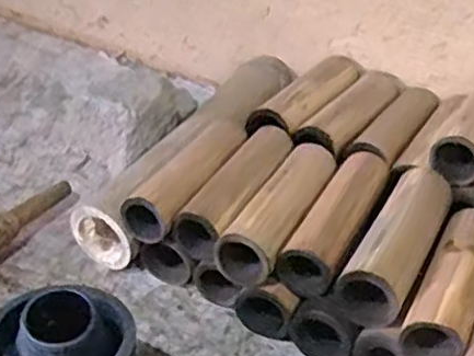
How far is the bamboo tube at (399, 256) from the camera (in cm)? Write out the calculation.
Edges: (432, 170), (355, 323)
Real size ~ 15.5 cm
Size in the image = sqrt((432 - 355)**2 + (323 - 170)**2) = 171 px
Focal length ~ 690 px
Depth = focal length * real size / size in the image = 690 * 15.5 / 171 = 62.5 cm
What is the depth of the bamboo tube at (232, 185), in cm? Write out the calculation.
Edges: (275, 126), (186, 253)
Real size ~ 15.5 cm
Size in the image = sqrt((275 - 186)**2 + (253 - 126)**2) = 155 px
Depth = focal length * real size / size in the image = 690 * 15.5 / 155 = 69.0 cm
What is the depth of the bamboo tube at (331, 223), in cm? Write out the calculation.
Edges: (371, 153), (292, 292)
Real size ~ 15.1 cm
Size in the image = sqrt((371 - 292)**2 + (292 - 153)**2) = 160 px
Depth = focal length * real size / size in the image = 690 * 15.1 / 160 = 65.1 cm
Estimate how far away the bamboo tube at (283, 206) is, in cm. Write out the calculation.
Edges: (325, 148), (227, 279)
Real size ~ 15.6 cm
Size in the image = sqrt((325 - 227)**2 + (279 - 148)**2) = 164 px
Depth = focal length * real size / size in the image = 690 * 15.6 / 164 = 65.6 cm
